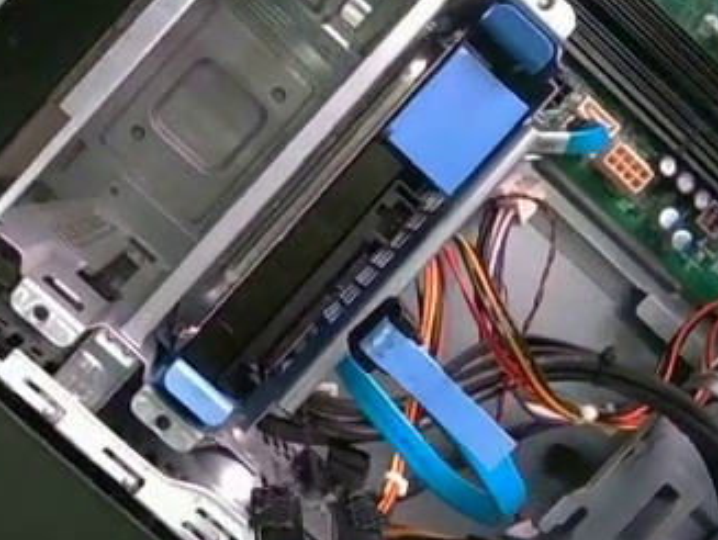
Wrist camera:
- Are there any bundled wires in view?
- Yes, there are several.
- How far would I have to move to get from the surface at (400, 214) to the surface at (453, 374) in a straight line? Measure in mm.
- roughly 122 millimetres
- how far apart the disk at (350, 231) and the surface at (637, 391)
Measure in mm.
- Approximately 153 millimetres.
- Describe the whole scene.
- This is a close view inside an opened computer case. A metal frame holds a dark part in a blue plastic holder, with a blue ribbon-like cable looping below it. Red, orange, yellow and black wires run across the grey metal floor, and part of a green circuit board shows at the upper right.
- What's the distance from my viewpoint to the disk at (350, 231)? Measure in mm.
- Roughly 199 millimetres.
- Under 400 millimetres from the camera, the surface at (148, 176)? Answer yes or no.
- Yes.
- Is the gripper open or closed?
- No gripper can be clearly seen in the photo, so I can't tell.
